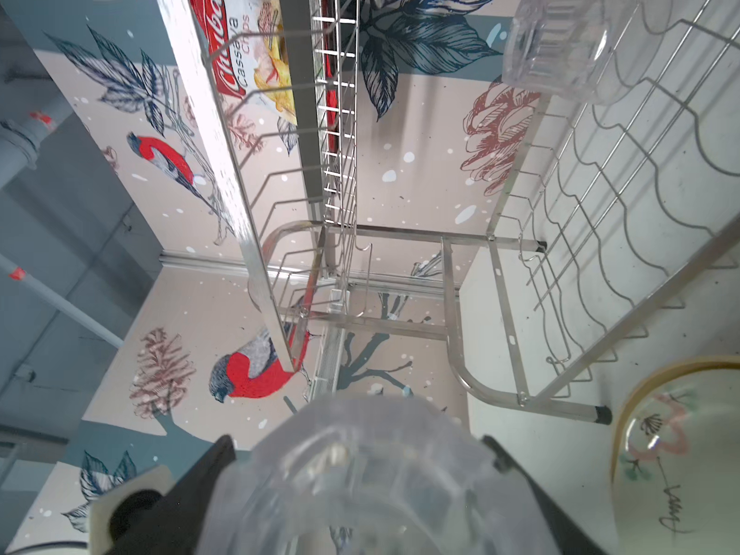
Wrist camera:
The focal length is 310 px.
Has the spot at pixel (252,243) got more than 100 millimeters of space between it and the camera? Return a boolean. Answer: True
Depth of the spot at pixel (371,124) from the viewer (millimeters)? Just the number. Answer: 610
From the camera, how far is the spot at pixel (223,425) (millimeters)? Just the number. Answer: 756
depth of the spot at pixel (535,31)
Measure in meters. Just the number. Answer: 0.248
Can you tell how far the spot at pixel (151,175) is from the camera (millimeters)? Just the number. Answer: 760
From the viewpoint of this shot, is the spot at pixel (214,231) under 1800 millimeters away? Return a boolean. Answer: True
